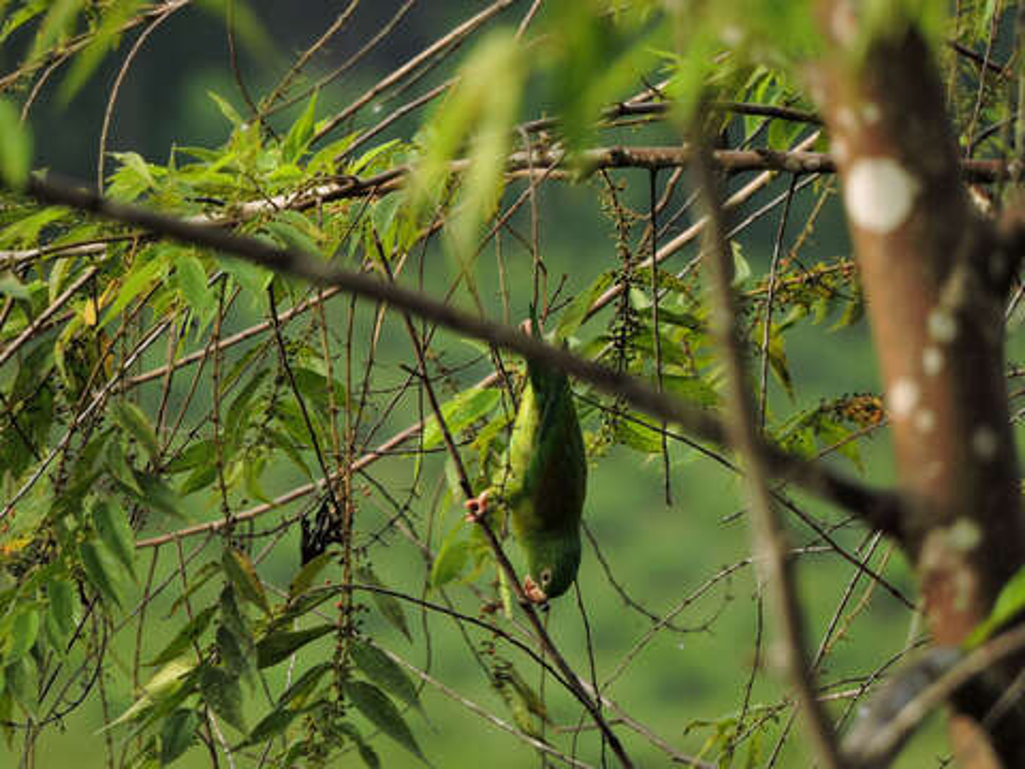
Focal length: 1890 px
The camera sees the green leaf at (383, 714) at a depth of 1445 mm.
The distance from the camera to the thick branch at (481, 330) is 941 mm.
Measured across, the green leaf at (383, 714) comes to 21 mm.
